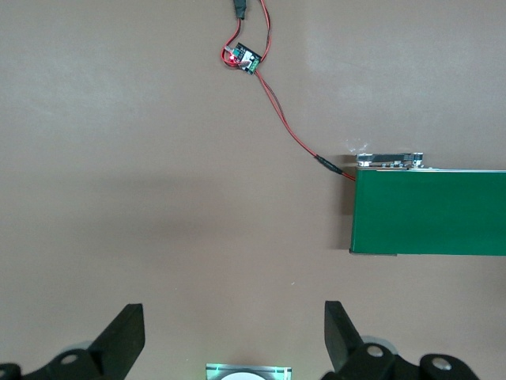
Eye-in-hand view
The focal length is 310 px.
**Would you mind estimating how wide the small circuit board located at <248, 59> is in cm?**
4.8 centimeters

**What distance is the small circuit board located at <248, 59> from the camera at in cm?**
53.3 centimeters

